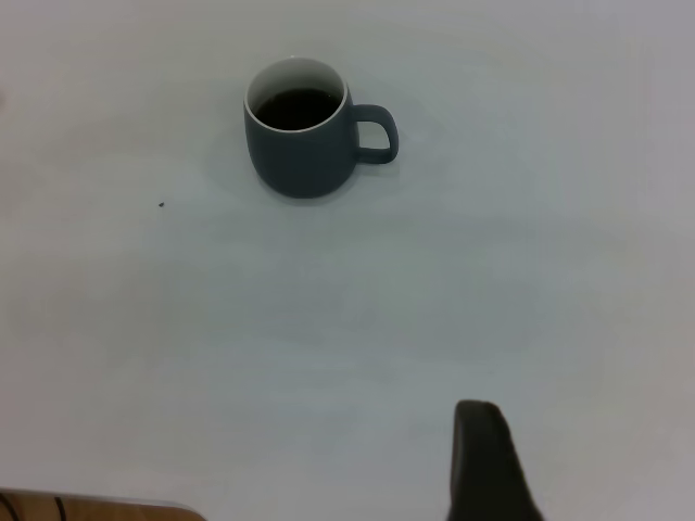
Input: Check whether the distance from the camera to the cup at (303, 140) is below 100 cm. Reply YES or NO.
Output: YES.
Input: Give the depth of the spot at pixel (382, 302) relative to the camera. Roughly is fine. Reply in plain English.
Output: I'd say 53 cm.
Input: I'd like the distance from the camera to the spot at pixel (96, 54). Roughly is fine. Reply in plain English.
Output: Approximately 68 cm.
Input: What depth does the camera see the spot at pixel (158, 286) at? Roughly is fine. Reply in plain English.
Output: Its depth is about 54 cm.
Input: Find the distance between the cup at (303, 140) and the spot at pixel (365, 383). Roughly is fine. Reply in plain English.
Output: Close to 20 cm.
